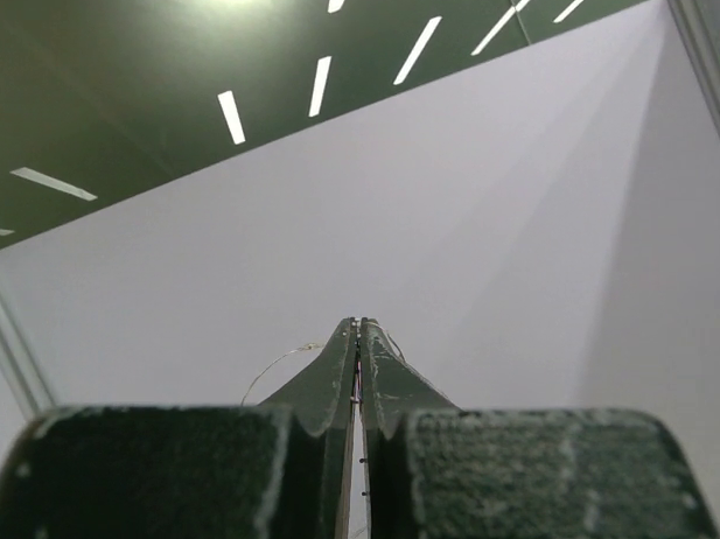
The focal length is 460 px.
Q1. Find the distance between the surface at (28, 74) and the surface at (446, 343). Give it in cm. Leave out the unit.
A1. 209

Q2. What's the camera's distance to the surface at (155, 277), in cm? Leave out the unit.
A2. 64

Q3. Judging by depth only, is the surface at (315, 56) nearer to the viewer than the surface at (333, 167)?
A3. No

Q4. Compare the depth of the surface at (168, 16) and the surface at (573, 57); which is closer to the camera?
A4. surface at (573, 57)

Q5. Is it the surface at (446, 343) or the surface at (28, 74) that's farther from the camera?
A5. surface at (28, 74)

Q6. I'm wondering how far the surface at (573, 57) is from the surface at (155, 277). Give it in cm. Leave out the unit.
A6. 75

Q7. Determine the distance from the surface at (315, 56) to the surface at (333, 167). Give it in cm. Leave out the unit.
A7. 231

